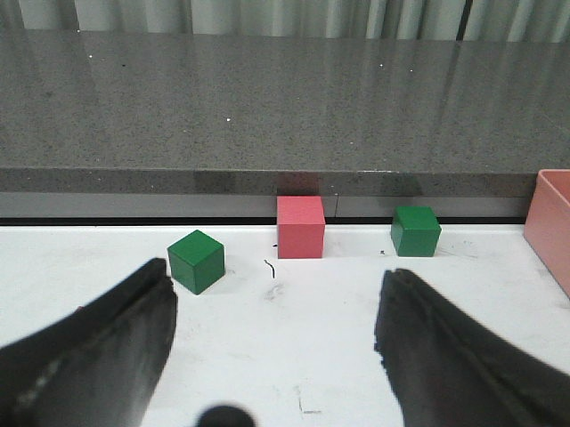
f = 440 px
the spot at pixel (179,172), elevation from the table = 8.9 cm
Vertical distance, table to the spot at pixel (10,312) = 0.0 cm
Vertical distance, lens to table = 40.0 cm
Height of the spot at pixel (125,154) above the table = 9.4 cm
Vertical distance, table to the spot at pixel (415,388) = 31.2 cm
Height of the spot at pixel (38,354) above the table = 34.0 cm
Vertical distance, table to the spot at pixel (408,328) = 31.9 cm
